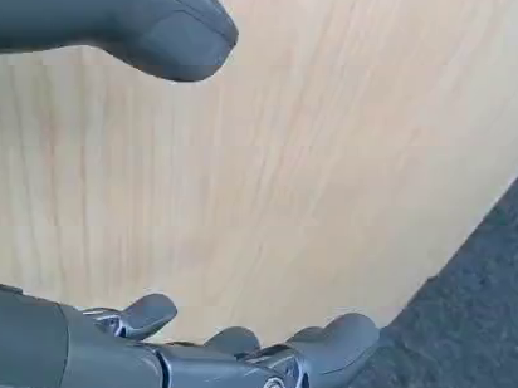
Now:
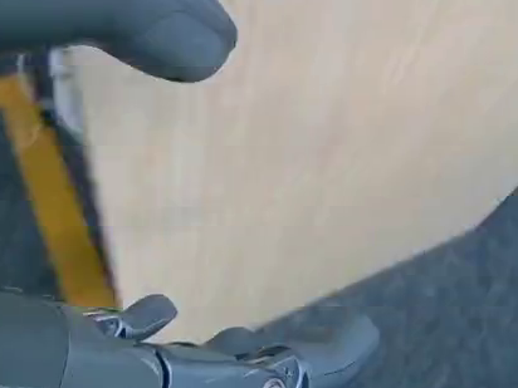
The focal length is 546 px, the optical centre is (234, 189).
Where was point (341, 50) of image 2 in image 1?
[192, 179]
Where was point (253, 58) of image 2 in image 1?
[95, 191]
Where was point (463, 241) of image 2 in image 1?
[379, 337]
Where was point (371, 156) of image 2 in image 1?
[253, 268]
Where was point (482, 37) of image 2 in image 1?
[342, 159]
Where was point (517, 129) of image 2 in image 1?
[406, 234]
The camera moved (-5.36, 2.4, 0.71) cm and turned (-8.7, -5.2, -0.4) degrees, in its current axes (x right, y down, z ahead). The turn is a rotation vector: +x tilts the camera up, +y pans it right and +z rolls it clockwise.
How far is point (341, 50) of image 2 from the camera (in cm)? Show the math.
In image 1: (192, 179)
Lens distortion: small
Without the rotation = (192, 179) rotated by (8.7, 5.2, 0.4) degrees = (242, 95)
Disparity in x = 242 − 341 = -99 px
Pixels from centre = 242 − 234 = 8 px
Depth = (focal length × move right − pixels from centre × move ahead) / disparity = (546 × (-5.36) − 8 × 0.71) / (-99) = (-2926.56 − 5.68) / (-99) = -2932.24 / (-99) = 29.6 cm
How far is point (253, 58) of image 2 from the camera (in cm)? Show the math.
In image 1: (95, 191)
Lens distortion: small
Without the rotation = (95, 191) rotated by (8.7, 5.2, 0.4) degrees = (146, 107)
Disparity in x = 146 − 253 = -107 px
Pixels from centre = 146 − 234 = -88 px
Depth = (focal length × move right − pixels from centre × move ahead) / disparity = (546 × (-5.36) − (-88) × 0.71) / (-107) = (-2926.56 − (-62.48)) / (-107) = -2864.08 / (-107) = 26.8 cm
